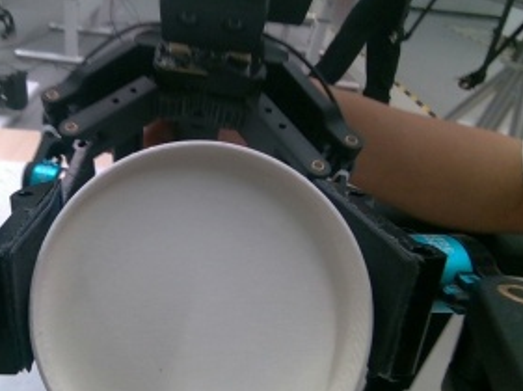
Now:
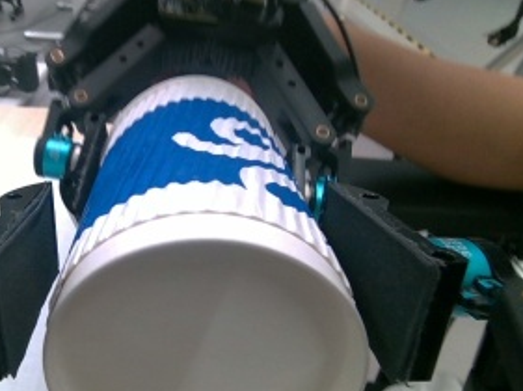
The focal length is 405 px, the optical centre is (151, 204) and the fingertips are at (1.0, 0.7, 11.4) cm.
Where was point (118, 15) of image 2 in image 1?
[113, 66]
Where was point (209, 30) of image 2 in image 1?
[200, 82]
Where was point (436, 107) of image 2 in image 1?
[414, 155]
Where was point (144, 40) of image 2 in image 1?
[137, 87]
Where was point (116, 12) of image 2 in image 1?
[112, 63]
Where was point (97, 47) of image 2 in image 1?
[92, 91]
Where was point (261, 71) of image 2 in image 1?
[252, 116]
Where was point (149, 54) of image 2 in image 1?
[142, 99]
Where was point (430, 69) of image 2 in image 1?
[404, 125]
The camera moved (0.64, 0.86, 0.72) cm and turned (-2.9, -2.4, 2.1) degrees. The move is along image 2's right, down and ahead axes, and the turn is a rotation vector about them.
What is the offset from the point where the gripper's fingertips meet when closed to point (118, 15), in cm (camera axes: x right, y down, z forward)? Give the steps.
In image 1: (113, 66)
Lens distortion: small
Corrected for the turn = (113, 66) rotated by (2.9, 2.4, -2.1) degrees = (124, 44)
Shift in y = 44 - 15 = 29 px
Pixels from centre = 44 - 204 = -160 px
Depth = (focal length · move down - pixels from centre · move ahead) / shift = (405 · 0.86 - (-160) · 0.72) / 29 = (348.3 - (-115.2)) / 29 = 463.5 / 29 = 16.0 cm
Right of the camera = (x - centre x) · depth / focal length = (118 - 151) · 16.0 / 405 = -1.3 cm
Down from the camera = (y - centre y) · depth / focal length = (15 - 204) · 16.0 / 405 = -7.5 cm
From the fingertips = (right, down, depth) - fingertips = (-1.3, -7.5, 16.0) - (1.0, 0.7, 11.4) = (-2.3, -8.2, 4.6) cm
Would the fingertips close on that exact spot? no
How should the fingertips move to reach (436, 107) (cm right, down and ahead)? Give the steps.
In image 1: (414, 155)
Lens distortion: small
Corrected for the turn = (414, 155) rotated by (2.9, 2.4, -2.1) degrees = (439, 122)
Shift in y = 122 - 107 = 15 px
Pixels from centre = 122 - 204 = -82 px
Depth = (focal length · move down - pixels from centre · move ahead) / shift = (405 · 0.86 - (-82) · 0.72) / 15 = (348.3 - (-59.04)) / 15 = 407.34 / 15 = 27.2 cm
Right of the camera ≈ 19.4 cm
Down from the camera ≈ -6.6 cm
From the fingertips = (right, down, depth) - fingertips = (19.4, -6.6, 27.2) - (1.0, 0.7, 11.4) = (18.4, -7.3, 15.8) cm
Would the fingertips close on that exact spot? no
